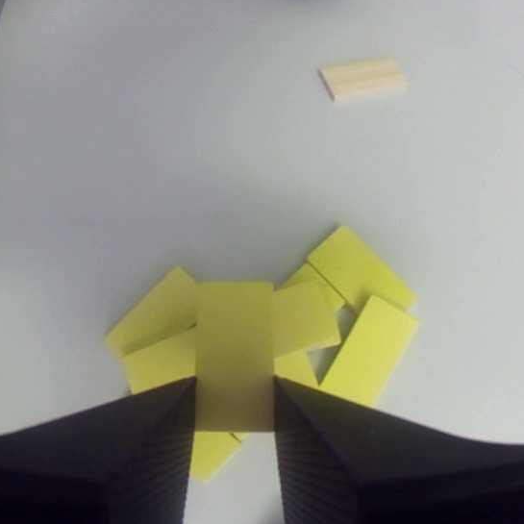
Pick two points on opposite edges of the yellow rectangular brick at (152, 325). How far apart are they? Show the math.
Real span: about 4.1 cm
Endpoints: (120, 358), (195, 283)
Span in the image = sqrt((195 - 120)^2 + (358 - 283)^2) = 106 px
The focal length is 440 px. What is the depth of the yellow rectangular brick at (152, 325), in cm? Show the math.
Distance from the camera = focal length * real span / span in the image = 440 * 4.1 / 106 = 17.0 cm
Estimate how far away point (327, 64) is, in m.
0.200
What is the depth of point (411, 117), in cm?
18.8
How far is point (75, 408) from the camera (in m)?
0.162
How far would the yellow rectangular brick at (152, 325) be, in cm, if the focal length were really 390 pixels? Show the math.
Distance from the camera = focal length * real span / span in the image = 390 * 4.1 / 106 = 15.1 cm
